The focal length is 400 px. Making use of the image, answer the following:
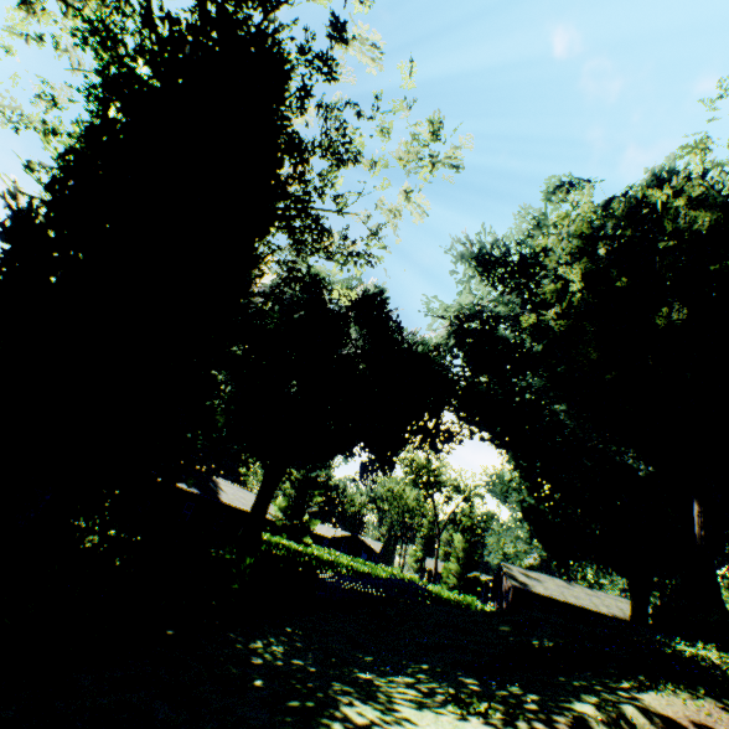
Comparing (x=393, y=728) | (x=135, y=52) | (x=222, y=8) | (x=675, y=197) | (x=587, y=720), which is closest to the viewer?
(x=393, y=728)

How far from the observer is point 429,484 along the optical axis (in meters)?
62.3

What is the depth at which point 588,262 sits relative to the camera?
23427 millimetres

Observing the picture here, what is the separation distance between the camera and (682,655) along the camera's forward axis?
13.6 meters

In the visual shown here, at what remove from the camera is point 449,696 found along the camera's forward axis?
346 inches

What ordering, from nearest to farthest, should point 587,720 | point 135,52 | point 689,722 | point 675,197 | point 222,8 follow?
1. point 587,720
2. point 689,722
3. point 222,8
4. point 135,52
5. point 675,197

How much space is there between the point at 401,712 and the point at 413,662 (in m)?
5.19

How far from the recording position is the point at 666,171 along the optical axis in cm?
2514

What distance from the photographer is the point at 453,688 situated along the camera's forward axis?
9.44m

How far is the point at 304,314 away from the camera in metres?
34.1

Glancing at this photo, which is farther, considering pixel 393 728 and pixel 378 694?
pixel 378 694

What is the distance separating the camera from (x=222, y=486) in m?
43.5

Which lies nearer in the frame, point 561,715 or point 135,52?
point 561,715

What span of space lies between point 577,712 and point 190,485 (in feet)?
48.4

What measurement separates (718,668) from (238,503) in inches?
1475

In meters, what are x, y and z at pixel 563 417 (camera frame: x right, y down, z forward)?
(15.03, 3.95, 30.27)

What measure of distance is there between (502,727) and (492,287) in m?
30.4

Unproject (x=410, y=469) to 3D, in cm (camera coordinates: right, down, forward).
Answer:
(689, 1548, 5951)

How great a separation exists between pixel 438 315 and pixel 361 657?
1009 inches

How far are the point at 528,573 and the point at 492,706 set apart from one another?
45.8m

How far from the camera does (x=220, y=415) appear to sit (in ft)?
57.5

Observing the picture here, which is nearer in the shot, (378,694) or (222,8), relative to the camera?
(378,694)

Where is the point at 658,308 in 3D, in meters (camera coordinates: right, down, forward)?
(16.39, -3.17, 22.16)
